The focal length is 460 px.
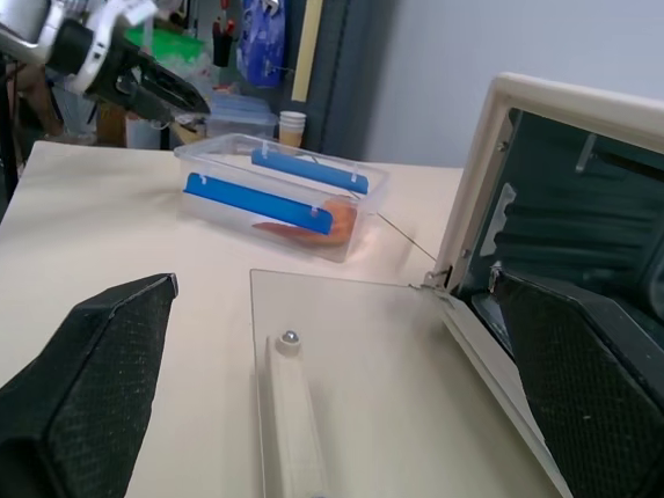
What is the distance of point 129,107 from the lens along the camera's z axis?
42.5 cm

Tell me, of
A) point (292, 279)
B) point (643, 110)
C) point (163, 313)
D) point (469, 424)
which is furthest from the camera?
point (292, 279)

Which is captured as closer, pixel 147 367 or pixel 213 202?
pixel 147 367

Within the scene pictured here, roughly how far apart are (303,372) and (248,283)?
0.157 metres

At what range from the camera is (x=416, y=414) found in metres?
0.271

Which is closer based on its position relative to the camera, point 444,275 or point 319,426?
point 319,426

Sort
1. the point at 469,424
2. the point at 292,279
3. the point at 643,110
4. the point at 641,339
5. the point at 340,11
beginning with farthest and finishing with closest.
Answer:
the point at 340,11 → the point at 292,279 → the point at 469,424 → the point at 643,110 → the point at 641,339

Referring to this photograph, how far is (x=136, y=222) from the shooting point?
1.416 feet

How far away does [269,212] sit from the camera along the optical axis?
1.366 ft

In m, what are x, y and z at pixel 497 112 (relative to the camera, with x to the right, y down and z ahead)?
(0.106, -0.088, 0.296)

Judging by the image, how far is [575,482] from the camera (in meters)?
0.073

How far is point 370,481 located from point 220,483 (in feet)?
0.238

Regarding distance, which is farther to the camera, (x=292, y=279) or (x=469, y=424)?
(x=292, y=279)

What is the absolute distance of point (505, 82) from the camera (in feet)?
0.919

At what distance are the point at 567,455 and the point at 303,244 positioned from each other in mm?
376

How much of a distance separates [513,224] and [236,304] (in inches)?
8.39

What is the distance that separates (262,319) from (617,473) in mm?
289

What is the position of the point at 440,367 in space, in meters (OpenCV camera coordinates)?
(0.074, 0.081, 0.314)

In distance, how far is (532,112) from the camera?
292 mm

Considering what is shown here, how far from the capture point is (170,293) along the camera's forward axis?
9.8cm

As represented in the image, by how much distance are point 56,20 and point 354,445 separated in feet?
1.296

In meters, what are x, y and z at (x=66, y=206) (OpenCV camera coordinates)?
(-0.255, -0.041, 0.429)

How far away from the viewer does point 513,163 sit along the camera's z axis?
308 millimetres
